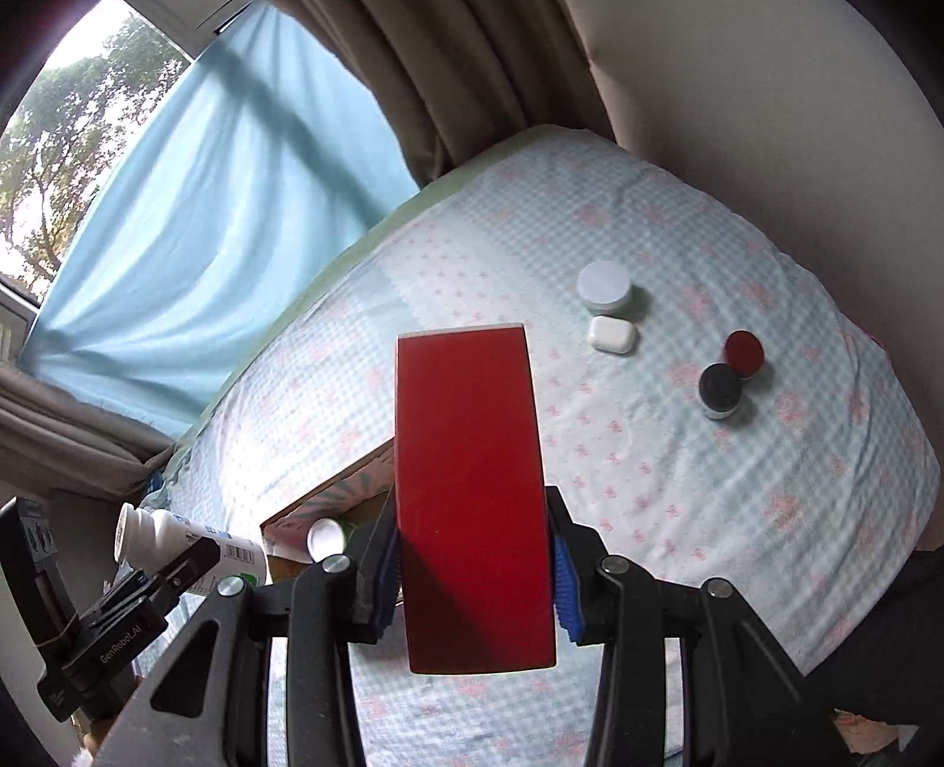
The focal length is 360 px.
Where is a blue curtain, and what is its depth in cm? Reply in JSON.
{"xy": [205, 236], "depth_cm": 66.6}
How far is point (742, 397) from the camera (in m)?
0.339
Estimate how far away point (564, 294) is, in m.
0.476
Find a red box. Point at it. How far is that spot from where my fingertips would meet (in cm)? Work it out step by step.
Where the fingertips would meet: pixel (475, 503), depth ≈ 12.9 cm
Red box: pixel (472, 502), depth ≈ 9.3 cm
Forward = object depth - fingertip depth = 9.3 - 12.9 = -3.6 cm
Right of the fingertips ≈ -0.1 cm
Down from the fingertips ≈ -1.1 cm
Total distance = √(forward² + right² + down²) = √((-3.6)² + (-0.1)² + (-1.1)²) = 3.8 cm
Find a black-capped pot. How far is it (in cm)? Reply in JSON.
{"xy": [720, 388], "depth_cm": 32.1}
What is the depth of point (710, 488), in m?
0.330
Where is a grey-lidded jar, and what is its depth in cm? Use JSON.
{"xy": [603, 288], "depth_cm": 41.4}
